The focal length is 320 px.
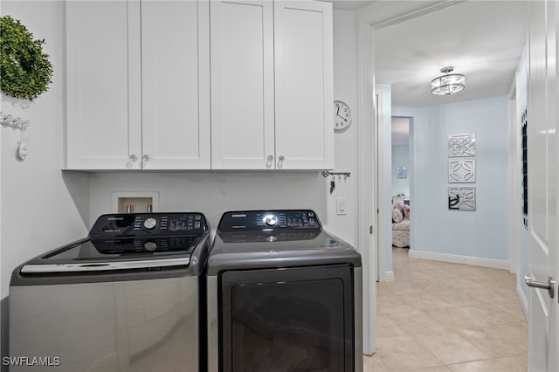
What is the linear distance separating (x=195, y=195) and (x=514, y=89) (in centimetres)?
403

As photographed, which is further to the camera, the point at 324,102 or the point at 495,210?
the point at 495,210

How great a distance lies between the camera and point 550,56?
0.99 meters

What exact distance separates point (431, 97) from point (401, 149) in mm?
5244

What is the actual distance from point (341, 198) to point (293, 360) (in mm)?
1134

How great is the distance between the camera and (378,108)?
3969mm

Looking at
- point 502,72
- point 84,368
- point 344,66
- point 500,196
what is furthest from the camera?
point 500,196

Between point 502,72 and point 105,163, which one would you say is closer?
point 105,163

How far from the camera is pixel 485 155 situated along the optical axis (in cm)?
462

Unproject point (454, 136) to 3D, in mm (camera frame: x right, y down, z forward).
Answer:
(2661, -750, 4855)

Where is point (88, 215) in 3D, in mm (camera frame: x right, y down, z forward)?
(-1121, 172, 1876)

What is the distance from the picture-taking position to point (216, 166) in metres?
1.70

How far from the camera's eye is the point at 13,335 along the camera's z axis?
1.11 metres

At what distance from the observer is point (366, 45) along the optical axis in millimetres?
2150

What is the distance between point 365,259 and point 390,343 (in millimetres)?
791

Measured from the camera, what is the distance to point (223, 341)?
127cm

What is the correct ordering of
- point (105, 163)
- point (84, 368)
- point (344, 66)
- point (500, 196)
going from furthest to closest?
point (500, 196) → point (344, 66) → point (105, 163) → point (84, 368)

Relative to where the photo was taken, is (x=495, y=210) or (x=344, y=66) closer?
(x=344, y=66)

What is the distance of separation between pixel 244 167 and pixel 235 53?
61 cm

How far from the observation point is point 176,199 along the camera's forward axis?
195 cm

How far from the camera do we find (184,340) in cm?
121

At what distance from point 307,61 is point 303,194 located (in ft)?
2.69

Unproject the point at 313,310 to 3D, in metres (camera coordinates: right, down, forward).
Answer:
(0.14, 0.52, 1.32)
